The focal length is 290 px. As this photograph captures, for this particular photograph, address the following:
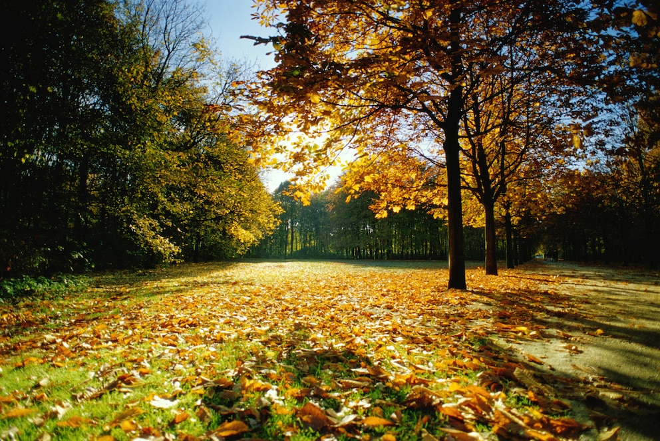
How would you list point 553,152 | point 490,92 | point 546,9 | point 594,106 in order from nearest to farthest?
point 546,9 < point 594,106 < point 553,152 < point 490,92

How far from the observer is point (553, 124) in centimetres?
989

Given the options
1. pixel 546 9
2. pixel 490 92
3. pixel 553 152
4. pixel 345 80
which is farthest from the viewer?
pixel 490 92

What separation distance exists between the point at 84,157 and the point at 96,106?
7.12 feet

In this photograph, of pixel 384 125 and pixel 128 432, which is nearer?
pixel 128 432

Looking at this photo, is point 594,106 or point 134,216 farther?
point 134,216

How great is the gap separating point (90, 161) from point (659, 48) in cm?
1684

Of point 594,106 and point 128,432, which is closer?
point 128,432

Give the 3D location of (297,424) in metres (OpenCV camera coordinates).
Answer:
(-0.23, 1.43, 2.07)

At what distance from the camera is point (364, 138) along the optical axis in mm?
6922

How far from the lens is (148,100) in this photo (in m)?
12.5

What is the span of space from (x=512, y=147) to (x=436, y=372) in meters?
15.1

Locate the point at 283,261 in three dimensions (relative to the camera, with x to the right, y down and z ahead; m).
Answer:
(-6.21, 5.45, 39.56)

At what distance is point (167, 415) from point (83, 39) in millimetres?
13193

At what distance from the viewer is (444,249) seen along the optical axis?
1916 inches

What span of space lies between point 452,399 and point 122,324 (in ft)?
16.7

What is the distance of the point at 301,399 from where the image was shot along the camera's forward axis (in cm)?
242

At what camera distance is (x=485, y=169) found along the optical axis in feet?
45.2

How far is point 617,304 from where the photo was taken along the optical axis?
6.18 metres

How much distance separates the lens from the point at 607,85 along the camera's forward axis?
4.95 metres

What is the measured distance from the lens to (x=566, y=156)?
11.2 m

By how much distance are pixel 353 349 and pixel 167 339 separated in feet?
8.05

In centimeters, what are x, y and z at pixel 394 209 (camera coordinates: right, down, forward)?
(235, -39, 1069)
